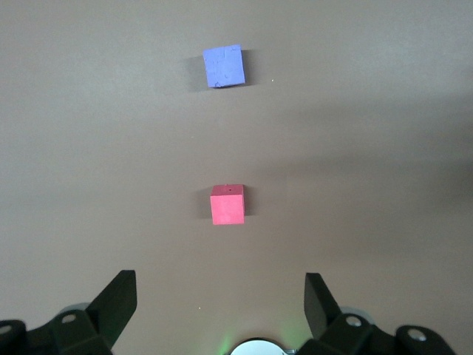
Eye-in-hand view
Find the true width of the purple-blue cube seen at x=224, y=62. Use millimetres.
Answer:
61 millimetres
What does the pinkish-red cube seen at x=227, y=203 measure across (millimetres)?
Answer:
61 millimetres
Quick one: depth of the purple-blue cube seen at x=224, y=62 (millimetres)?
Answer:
458 millimetres
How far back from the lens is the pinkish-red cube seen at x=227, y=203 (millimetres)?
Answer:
534 millimetres
